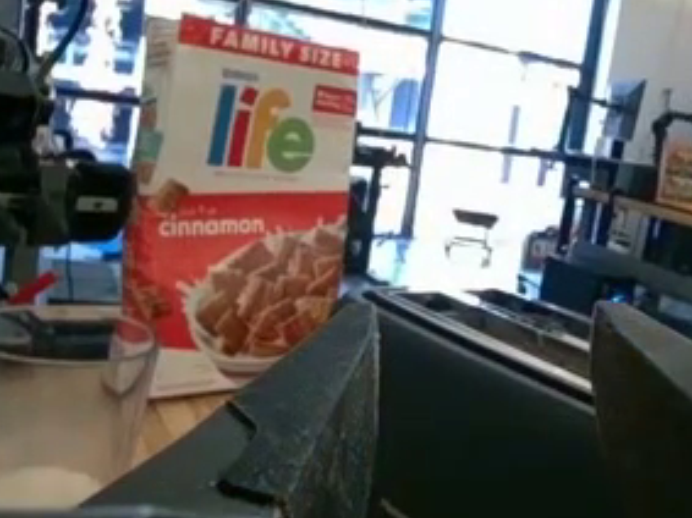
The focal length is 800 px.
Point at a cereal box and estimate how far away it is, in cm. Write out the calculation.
Location: (243, 194)
Edges: (221, 371), (258, 33)
Apparent size = √((258 - 221)² + (371 - 33)²) = 340 px
Actual size ≈ 29.3 cm
Depth = focal length · actual size / apparent size = 800 · 29.3 / 340 = 68.9 cm
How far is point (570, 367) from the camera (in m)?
0.334
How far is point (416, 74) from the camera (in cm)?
560.7
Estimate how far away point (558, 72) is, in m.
5.880
